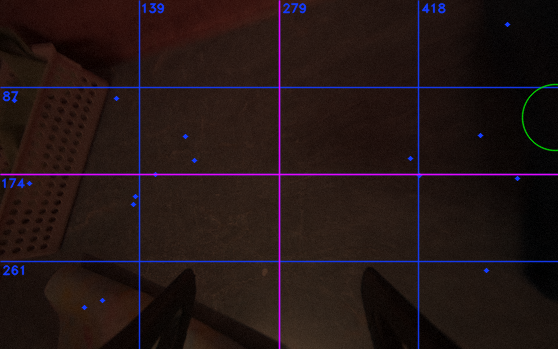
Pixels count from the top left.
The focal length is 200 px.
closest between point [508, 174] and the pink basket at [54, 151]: point [508, 174]
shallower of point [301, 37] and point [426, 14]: point [426, 14]
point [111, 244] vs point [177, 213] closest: point [177, 213]
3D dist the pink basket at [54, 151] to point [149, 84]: 19.1 centimeters
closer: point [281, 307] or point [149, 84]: point [281, 307]
